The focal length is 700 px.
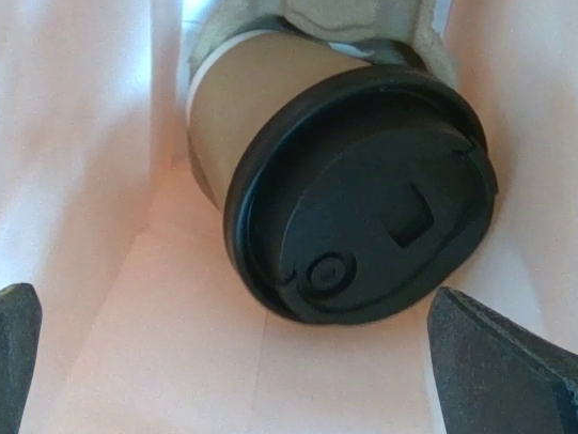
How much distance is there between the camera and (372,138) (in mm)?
208

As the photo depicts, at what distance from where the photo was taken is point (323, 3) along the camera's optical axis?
27.9 centimetres

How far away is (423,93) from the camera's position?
222 mm

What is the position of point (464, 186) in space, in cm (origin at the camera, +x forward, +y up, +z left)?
(22.4, 1.0, -5.5)

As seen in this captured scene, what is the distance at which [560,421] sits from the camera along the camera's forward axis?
9.2 cm

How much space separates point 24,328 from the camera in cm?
13.5

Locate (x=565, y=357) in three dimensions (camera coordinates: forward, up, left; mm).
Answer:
(108, -21, -42)

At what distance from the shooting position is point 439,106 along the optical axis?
0.225 metres

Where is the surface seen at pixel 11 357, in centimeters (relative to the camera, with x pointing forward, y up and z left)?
(12.7, -2.7, 5.3)

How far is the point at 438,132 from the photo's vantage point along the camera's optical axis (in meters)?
0.214

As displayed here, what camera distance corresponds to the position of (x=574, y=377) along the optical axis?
0.097 meters

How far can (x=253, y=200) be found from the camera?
0.217 m
